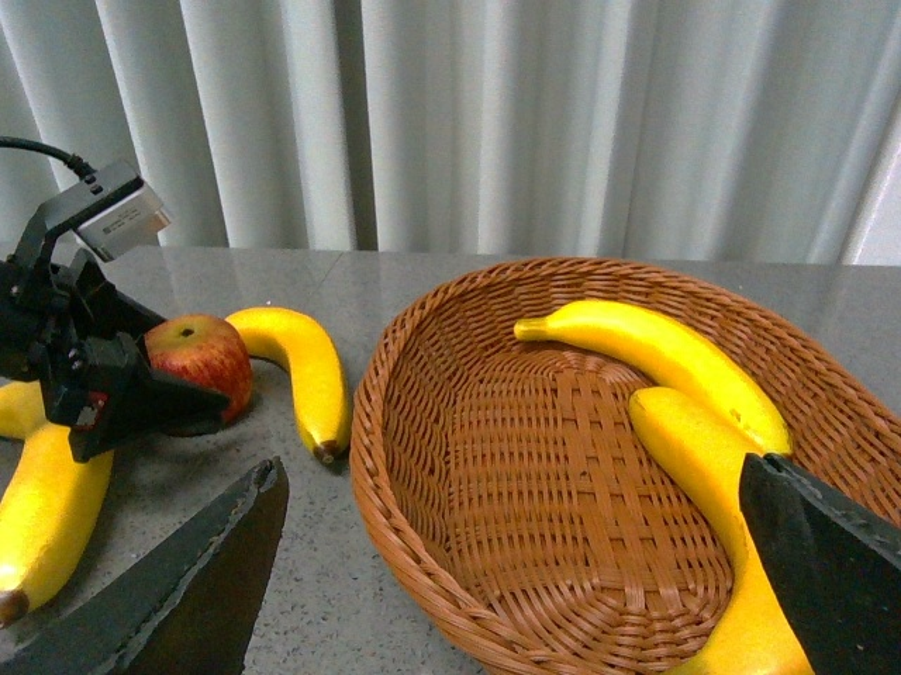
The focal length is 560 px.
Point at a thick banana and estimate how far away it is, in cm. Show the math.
Location: (639, 336)
Edges: (556, 311), (777, 410)
Apparent size = √((777 − 556)² + (410 − 311)²) = 242 px
Physical size ≈ 15.5 cm
Distance = focal length × physical size / apparent size = 560 × 15.5 / 242 = 35.9 cm
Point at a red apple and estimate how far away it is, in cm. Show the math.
Location: (199, 348)
Edges: (163, 322), (250, 393)
Apparent size = √((250 − 163)² + (393 − 322)²) = 112 px
Physical size ≈ 6.8 cm
Distance = focal length × physical size / apparent size = 560 × 6.8 / 112 = 34.0 cm
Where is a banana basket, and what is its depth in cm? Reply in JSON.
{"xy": [517, 506], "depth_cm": 28.4}
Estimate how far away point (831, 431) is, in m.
0.283
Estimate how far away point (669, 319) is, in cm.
37.9
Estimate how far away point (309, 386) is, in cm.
33.6
